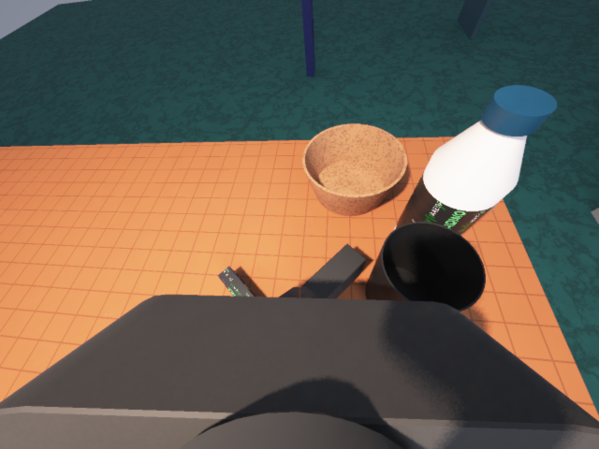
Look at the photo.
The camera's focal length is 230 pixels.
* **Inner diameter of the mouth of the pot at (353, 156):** 11.7 cm
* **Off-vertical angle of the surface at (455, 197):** 0 deg
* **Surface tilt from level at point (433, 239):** 89 deg
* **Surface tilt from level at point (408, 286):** 0 deg
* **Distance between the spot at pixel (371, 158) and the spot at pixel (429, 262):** 17.1 cm
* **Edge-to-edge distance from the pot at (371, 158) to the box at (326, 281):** 5.0 cm
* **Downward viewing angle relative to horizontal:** 59 deg
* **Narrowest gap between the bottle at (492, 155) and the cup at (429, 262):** 1.5 cm
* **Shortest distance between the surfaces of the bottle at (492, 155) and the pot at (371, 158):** 2.1 cm
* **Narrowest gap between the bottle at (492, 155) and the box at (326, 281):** 5.7 cm
